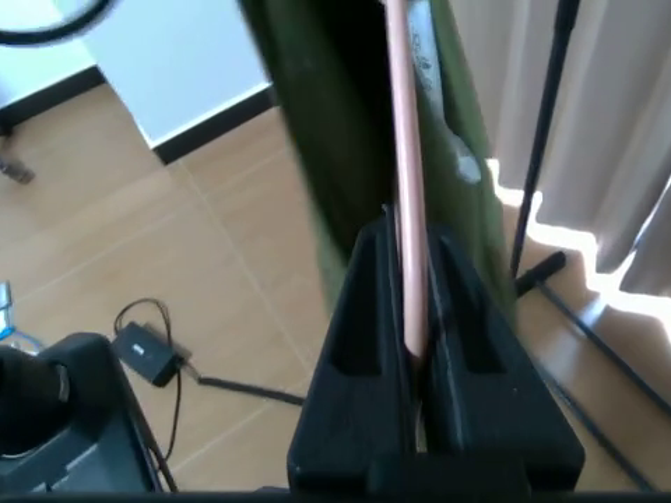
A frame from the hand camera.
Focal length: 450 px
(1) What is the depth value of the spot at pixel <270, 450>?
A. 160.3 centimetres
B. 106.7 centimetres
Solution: B
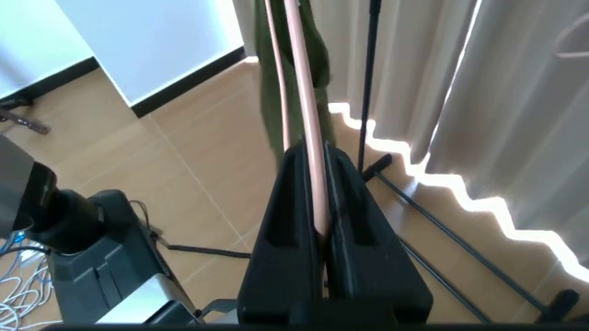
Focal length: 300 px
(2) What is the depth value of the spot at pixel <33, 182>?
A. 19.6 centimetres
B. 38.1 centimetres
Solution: B
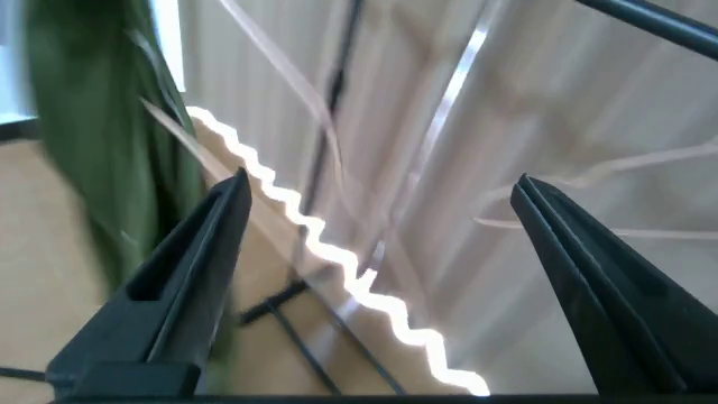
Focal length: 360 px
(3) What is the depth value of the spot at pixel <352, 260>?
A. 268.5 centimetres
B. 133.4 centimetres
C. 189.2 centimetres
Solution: B
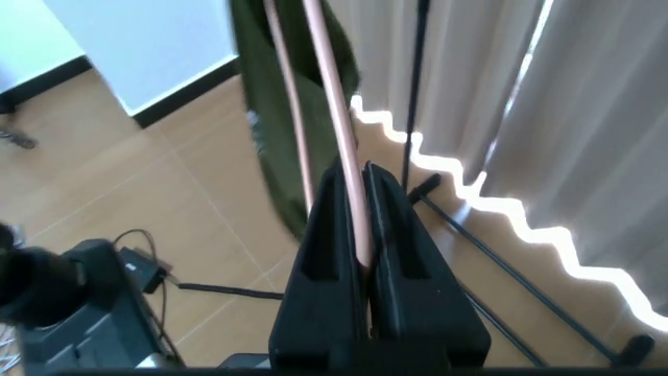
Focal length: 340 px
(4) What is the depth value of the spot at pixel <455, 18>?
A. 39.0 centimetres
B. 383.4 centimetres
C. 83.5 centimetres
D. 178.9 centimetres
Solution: C
